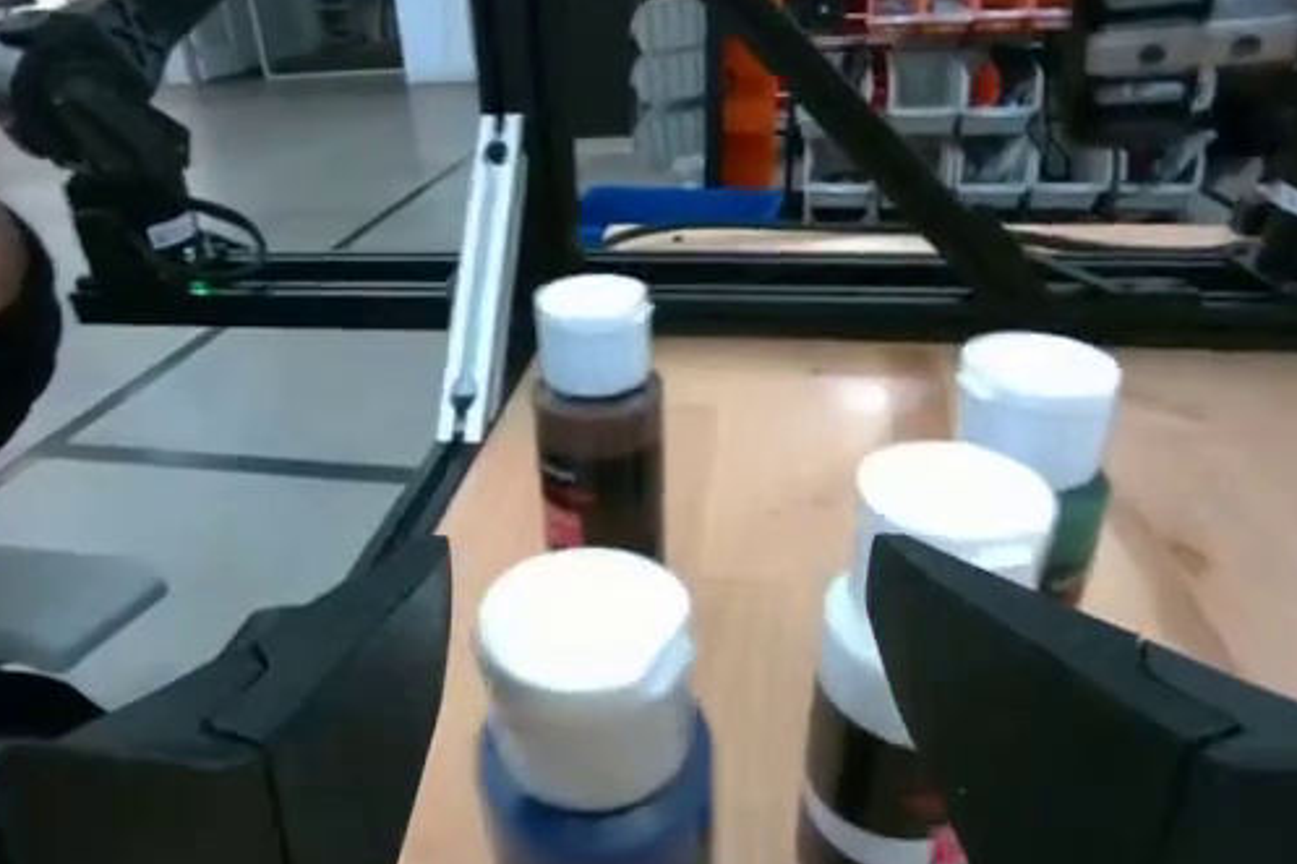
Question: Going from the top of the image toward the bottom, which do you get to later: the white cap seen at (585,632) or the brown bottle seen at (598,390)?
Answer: the white cap

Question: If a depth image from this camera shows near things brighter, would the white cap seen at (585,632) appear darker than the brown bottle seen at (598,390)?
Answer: no

